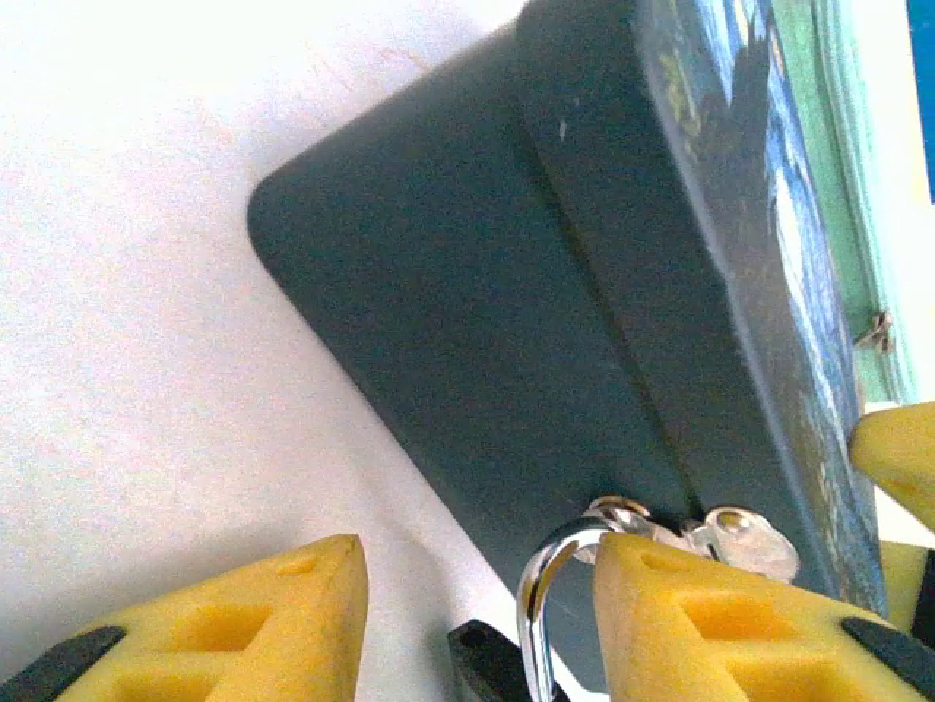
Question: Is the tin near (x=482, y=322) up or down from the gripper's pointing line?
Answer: It's up in the gripper's frame.

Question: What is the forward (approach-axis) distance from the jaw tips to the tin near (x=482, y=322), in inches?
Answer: 0.5 inches.

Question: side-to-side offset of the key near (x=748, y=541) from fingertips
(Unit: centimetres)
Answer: Looks like 4.4 centimetres to the right.

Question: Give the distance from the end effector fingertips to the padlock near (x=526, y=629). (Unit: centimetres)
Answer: My estimate: 1.7 centimetres.

